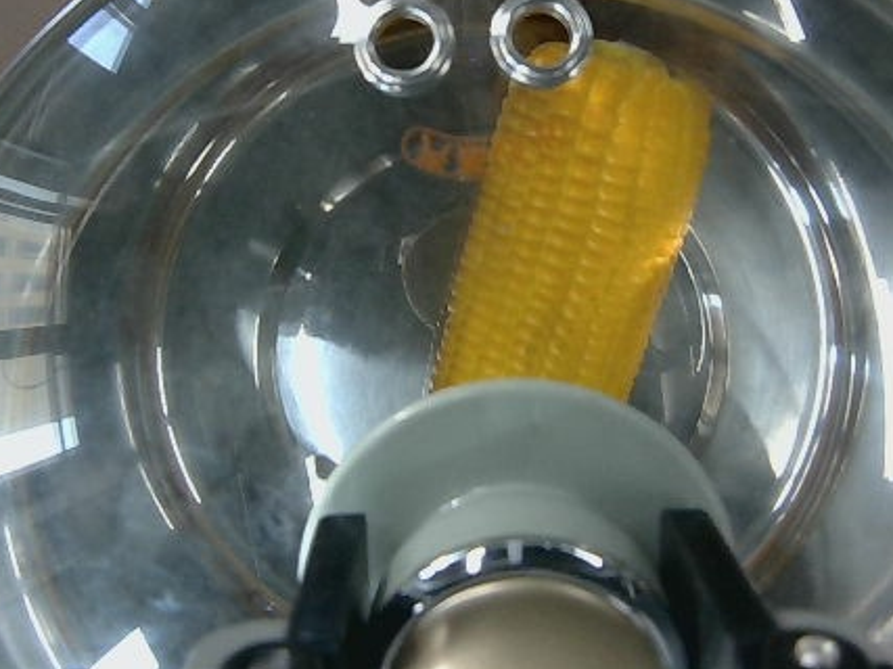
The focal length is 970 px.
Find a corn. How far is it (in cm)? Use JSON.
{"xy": [592, 212], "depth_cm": 21.6}
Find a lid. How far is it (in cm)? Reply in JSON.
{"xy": [145, 337], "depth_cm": 25.4}
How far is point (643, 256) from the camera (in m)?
0.22
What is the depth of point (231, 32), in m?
0.20
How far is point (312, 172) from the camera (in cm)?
26.6
